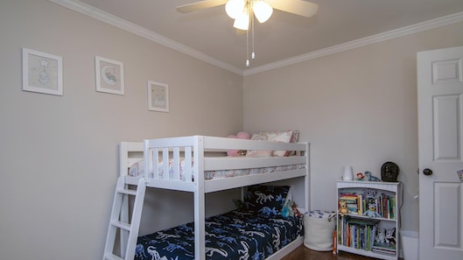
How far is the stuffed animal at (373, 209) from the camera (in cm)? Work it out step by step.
Endpoints: (374, 201), (374, 217)
True size ≈ 17.6 cm
Size in pixels = 217 - 201 = 16 px
Focal length ≈ 260 px
Depth = focal length × true size / size in pixels = 260 × 17.6 / 16 = 286.0 cm
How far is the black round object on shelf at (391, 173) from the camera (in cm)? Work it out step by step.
Endpoints: (390, 161), (390, 182)
True size ≈ 22.3 cm
Size in pixels = 182 - 161 = 21 px
Depth = focal length × true size / size in pixels = 260 × 22.3 / 21 = 276.1 cm
